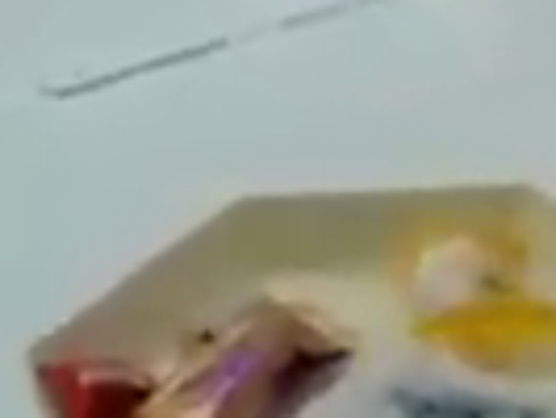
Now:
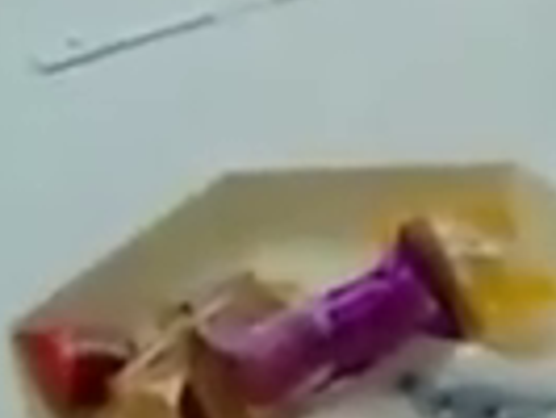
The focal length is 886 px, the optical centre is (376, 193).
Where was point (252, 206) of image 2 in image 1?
[267, 230]
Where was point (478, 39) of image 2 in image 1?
[490, 61]
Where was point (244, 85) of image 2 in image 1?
[257, 109]
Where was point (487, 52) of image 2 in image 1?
[498, 73]
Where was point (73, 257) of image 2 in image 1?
[88, 281]
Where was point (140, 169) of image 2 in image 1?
[154, 193]
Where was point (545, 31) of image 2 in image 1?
out of view
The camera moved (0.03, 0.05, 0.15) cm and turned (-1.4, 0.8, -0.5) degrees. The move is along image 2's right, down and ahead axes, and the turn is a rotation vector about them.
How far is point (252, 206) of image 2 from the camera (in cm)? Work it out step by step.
Same point in image 1: (267, 230)
Lens distortion: small
With the camera's turn undone = (267, 230) rotated by (1.4, -0.8, 0.5) degrees = (254, 207)
Shift in x = 254 - 252 = 2 px, too small to triangulate
Depth ≈ 34.1 cm
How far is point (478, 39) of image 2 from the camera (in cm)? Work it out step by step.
Same point in image 1: (490, 61)
Lens distortion: small
With the camera's turn undone = (490, 61) rotated by (1.4, -0.8, 0.5) degrees = (479, 40)
Shift in x = 479 - 478 = 1 px, too small to triangulate
Depth ≈ 55.5 cm
